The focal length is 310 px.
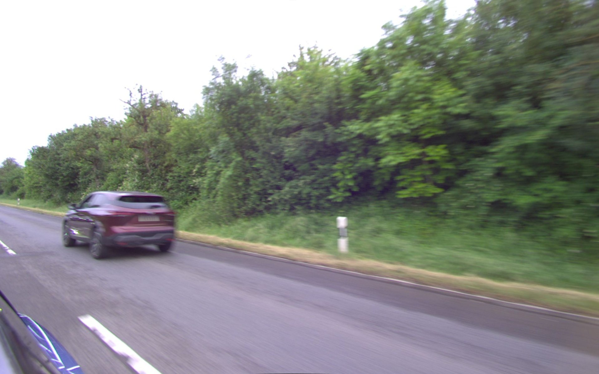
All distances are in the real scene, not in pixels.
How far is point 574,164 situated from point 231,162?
1178 centimetres

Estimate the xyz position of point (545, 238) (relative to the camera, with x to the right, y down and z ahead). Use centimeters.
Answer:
(613, 125, 761)

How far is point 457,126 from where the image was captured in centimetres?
1034

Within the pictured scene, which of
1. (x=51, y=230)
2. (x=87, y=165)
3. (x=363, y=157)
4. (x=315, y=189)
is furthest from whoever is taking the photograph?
(x=87, y=165)

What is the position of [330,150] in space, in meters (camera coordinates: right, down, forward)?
(1.45, -1.43, 12.77)

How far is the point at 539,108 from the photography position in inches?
286

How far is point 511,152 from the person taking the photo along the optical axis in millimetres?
7897

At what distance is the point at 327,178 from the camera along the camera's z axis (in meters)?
12.3

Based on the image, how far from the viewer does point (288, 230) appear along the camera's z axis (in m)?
11.8

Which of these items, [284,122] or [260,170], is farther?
[260,170]

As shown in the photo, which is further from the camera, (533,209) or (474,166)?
(474,166)

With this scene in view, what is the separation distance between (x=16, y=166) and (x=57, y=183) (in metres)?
52.8

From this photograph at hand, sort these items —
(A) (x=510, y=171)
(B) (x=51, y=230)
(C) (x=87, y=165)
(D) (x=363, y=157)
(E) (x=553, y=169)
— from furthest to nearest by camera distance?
1. (C) (x=87, y=165)
2. (B) (x=51, y=230)
3. (D) (x=363, y=157)
4. (A) (x=510, y=171)
5. (E) (x=553, y=169)

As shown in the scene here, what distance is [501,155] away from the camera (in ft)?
28.6

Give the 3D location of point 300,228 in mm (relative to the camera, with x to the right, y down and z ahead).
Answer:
(218, 1495, 11320)

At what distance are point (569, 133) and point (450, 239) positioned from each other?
3.62 metres

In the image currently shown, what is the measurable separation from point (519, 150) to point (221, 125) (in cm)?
1184

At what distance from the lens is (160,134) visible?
20643 mm

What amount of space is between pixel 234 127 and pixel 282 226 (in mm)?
5754

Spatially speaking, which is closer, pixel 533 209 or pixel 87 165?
pixel 533 209

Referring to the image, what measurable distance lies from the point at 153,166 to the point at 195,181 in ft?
21.7

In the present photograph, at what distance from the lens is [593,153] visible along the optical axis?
24.2 ft

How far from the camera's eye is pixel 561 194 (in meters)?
7.60
